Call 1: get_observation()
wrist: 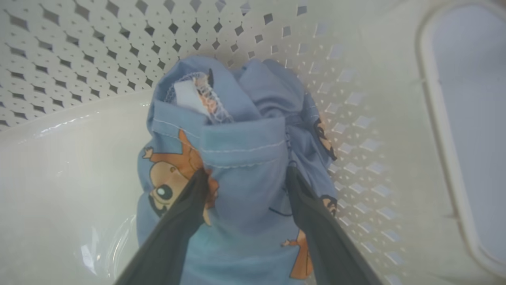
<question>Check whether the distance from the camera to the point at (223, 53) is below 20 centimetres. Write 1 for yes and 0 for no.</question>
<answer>1</answer>
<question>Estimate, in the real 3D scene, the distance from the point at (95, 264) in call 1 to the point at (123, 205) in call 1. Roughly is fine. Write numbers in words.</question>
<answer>Six centimetres.</answer>
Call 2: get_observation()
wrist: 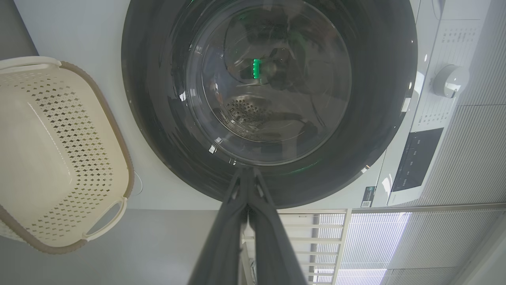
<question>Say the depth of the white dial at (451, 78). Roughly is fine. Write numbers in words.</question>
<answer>Thirty-two centimetres.</answer>
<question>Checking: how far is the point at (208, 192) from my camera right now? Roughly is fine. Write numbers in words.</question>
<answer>Forty-two centimetres.</answer>
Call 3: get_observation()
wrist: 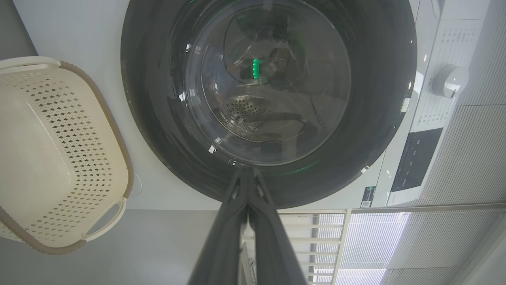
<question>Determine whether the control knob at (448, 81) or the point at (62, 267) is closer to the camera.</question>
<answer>The control knob at (448, 81).</answer>
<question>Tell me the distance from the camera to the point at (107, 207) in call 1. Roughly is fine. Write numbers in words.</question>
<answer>Seventeen centimetres.</answer>
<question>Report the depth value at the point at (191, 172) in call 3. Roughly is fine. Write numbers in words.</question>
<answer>Forty centimetres.</answer>
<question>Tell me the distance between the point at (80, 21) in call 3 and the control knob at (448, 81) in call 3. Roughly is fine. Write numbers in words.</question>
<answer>Sixty-six centimetres.</answer>
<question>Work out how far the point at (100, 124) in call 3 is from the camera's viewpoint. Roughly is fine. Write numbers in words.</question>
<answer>Forty centimetres.</answer>
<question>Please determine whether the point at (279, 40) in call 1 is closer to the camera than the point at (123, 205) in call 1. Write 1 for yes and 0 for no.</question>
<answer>1</answer>
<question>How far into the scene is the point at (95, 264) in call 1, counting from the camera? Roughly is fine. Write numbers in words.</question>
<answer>Seventeen centimetres.</answer>
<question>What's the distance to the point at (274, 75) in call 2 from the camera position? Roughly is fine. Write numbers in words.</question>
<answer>Thirty-five centimetres.</answer>
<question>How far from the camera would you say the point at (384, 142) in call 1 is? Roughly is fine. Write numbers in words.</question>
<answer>Nine centimetres.</answer>
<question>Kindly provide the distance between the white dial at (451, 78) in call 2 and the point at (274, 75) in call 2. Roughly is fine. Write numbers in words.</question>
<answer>Thirty-one centimetres.</answer>
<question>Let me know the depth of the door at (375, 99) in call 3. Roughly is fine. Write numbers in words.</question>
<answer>Thirty-two centimetres.</answer>
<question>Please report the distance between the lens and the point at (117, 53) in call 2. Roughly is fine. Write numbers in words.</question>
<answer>Thirty-four centimetres.</answer>
